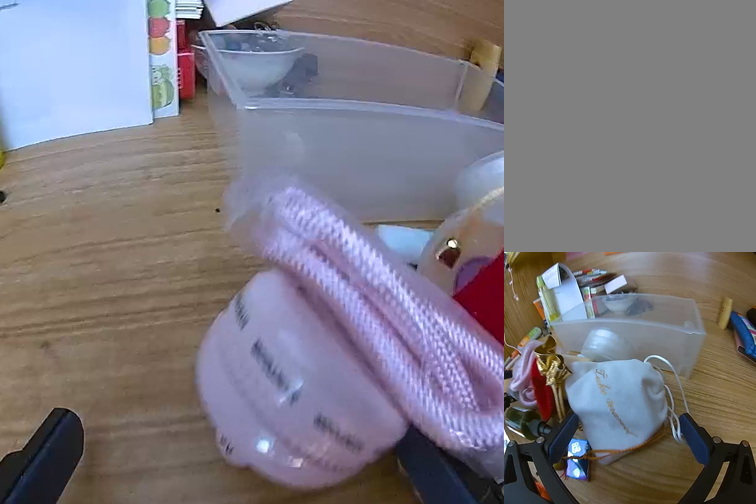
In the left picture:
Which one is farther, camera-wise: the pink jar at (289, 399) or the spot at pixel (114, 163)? The spot at pixel (114, 163)
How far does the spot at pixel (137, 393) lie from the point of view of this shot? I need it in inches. 5.0 in
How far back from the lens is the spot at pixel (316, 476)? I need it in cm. 8.6 cm
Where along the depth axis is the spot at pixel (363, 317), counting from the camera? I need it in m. 0.087 m
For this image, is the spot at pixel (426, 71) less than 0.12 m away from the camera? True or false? False
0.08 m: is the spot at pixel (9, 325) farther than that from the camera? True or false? True
